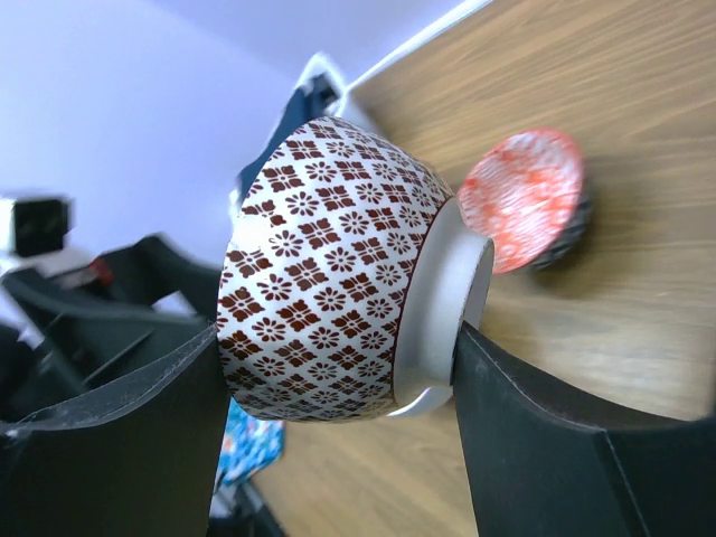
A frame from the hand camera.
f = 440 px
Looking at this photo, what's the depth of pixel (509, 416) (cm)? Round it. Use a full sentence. The camera's distance to pixel (509, 416) comes out to 9 cm.
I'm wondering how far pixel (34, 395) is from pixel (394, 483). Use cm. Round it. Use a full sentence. Pixel (34, 395) lies at a distance from pixel (394, 483) of about 31 cm.
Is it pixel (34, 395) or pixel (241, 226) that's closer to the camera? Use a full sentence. In this photo, of pixel (34, 395) and pixel (241, 226), the one closer to the camera is pixel (241, 226).
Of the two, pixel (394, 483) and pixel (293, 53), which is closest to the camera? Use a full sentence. Of pixel (394, 483) and pixel (293, 53), the camera is closer to pixel (394, 483).
